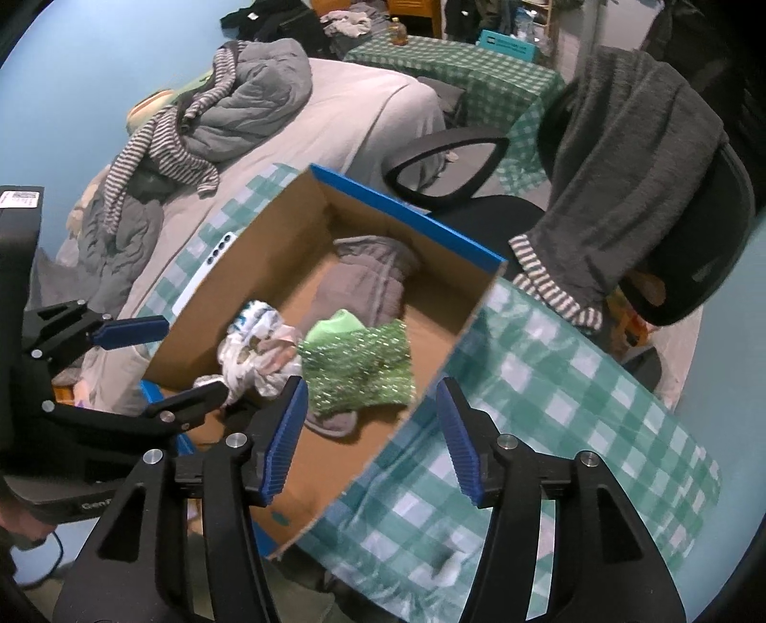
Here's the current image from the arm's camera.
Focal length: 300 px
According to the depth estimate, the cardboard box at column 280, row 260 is thirteen inches from the camera.
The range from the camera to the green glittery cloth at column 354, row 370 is ten inches.
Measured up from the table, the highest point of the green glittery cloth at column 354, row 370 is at three inches.
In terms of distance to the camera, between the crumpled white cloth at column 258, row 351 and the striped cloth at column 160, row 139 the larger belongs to the striped cloth.
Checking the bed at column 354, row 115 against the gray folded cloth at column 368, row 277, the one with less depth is the gray folded cloth.
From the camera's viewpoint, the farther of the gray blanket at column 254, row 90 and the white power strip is the gray blanket.
